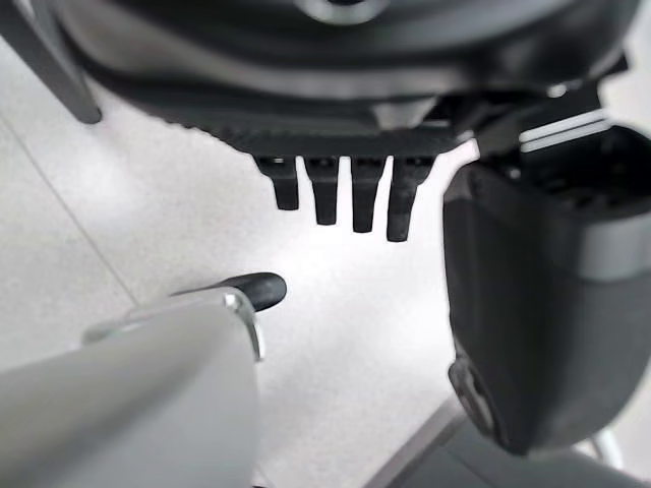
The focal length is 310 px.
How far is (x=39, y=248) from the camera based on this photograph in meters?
0.415

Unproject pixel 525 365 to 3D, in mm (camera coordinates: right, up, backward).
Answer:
(39, -23, -65)

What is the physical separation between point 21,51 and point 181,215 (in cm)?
24.1

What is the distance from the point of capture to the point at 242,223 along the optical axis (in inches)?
19.68

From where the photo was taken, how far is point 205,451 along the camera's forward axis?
13.7cm

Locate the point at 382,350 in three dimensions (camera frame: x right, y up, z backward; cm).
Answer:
(8.1, -17.9, -57.2)

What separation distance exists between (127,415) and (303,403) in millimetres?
457

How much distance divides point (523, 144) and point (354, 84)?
0.037m

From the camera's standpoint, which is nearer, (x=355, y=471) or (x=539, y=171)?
(x=539, y=171)

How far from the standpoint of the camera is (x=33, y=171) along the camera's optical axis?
41.7 cm

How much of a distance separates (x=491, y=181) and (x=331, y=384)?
0.535 metres

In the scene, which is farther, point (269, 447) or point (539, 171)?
point (269, 447)

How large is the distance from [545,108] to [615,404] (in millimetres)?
62

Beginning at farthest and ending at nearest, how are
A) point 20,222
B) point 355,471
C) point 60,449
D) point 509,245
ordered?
point 355,471
point 20,222
point 60,449
point 509,245

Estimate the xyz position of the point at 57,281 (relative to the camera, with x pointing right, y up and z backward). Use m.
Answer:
(-0.383, -0.038, -0.420)

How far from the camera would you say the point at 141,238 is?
0.454 meters

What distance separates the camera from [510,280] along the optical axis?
2.45 inches

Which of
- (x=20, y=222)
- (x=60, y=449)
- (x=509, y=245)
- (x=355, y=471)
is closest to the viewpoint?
(x=509, y=245)

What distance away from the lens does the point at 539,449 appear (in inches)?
2.71

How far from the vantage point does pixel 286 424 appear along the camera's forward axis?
50.9 cm

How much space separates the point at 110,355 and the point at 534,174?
0.540 ft

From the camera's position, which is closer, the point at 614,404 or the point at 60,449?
the point at 614,404

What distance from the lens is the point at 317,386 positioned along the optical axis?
530 millimetres
